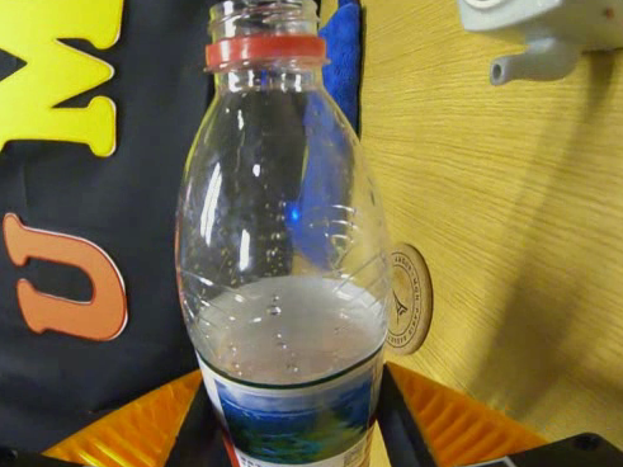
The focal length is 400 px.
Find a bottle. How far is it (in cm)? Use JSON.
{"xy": [286, 273], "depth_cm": 8.8}
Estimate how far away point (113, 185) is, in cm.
62.4
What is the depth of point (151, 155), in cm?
61.4
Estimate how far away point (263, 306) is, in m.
0.089
